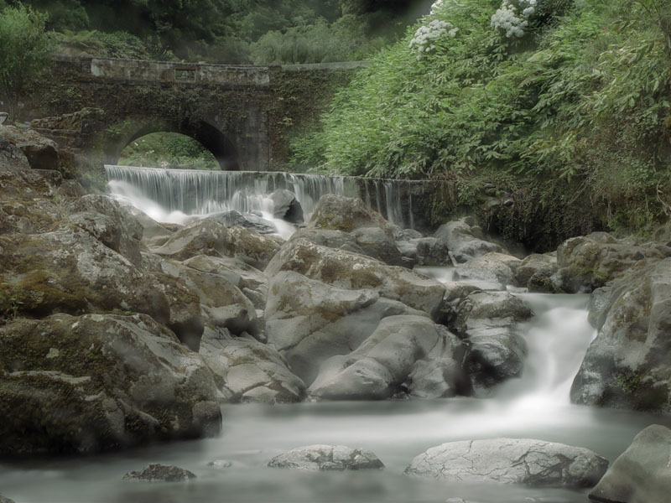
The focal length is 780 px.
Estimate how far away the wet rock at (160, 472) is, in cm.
408.6
